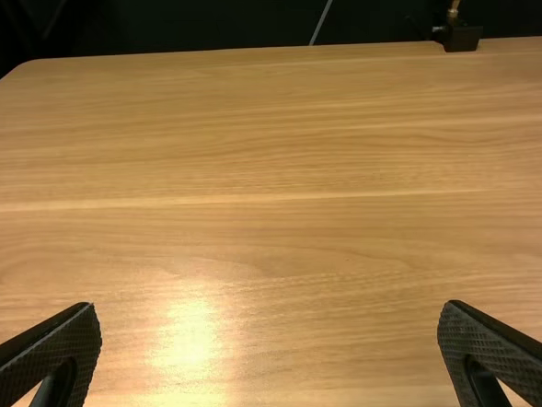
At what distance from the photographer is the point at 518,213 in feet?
0.95

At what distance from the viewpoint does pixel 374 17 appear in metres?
0.59

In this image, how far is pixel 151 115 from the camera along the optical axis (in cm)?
42.3

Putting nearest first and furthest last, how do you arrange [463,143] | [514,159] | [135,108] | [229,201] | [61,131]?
[229,201], [514,159], [463,143], [61,131], [135,108]

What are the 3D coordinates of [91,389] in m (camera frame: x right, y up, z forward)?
(-0.102, -0.105, 0.201)

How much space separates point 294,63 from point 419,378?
1.440 ft

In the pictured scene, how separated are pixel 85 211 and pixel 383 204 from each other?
0.26m

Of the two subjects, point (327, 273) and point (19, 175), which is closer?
point (327, 273)

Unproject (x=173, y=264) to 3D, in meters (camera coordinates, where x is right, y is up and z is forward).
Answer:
(-0.072, -0.045, 0.263)

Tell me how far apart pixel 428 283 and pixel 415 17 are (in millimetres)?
513

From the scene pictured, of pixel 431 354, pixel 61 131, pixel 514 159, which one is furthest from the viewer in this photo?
pixel 61 131

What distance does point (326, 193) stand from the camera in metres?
0.31

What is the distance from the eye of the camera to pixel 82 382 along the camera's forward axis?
7.4 cm

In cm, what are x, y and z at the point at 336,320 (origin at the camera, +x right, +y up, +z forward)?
(4.1, -7.4, 22.7)

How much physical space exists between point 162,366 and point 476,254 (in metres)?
0.23

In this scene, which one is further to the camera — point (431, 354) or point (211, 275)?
point (211, 275)

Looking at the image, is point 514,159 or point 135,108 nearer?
point 514,159

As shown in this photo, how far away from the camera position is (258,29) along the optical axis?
599 millimetres

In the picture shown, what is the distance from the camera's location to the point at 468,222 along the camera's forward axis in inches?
11.16

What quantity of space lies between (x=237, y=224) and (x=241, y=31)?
43.6cm

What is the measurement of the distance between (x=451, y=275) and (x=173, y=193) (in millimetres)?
231

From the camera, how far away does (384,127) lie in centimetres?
38.7

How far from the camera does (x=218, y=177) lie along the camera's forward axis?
0.34 meters
